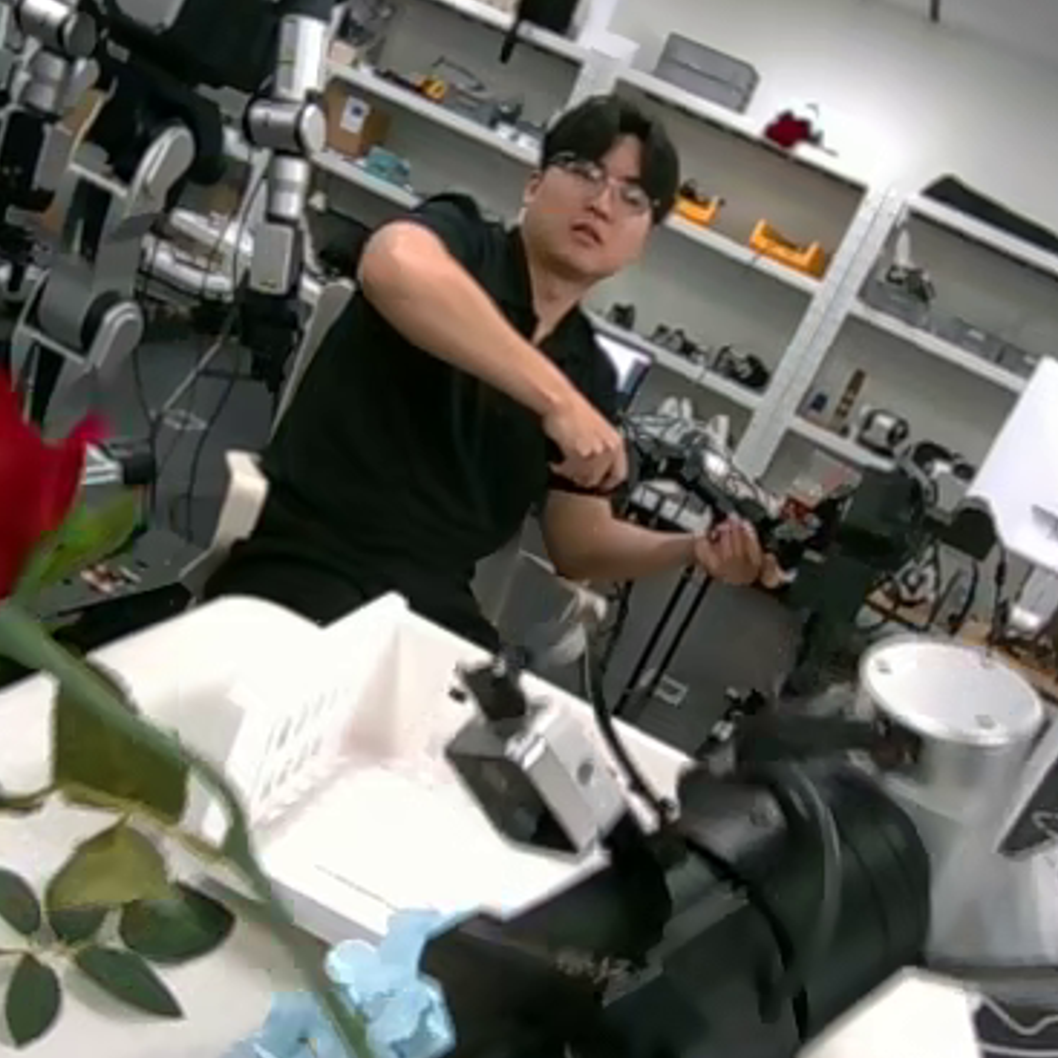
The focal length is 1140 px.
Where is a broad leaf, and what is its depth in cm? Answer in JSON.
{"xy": [128, 978], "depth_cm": 55.4}
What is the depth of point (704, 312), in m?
5.686
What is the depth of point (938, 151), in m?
5.326
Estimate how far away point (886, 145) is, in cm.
538.7
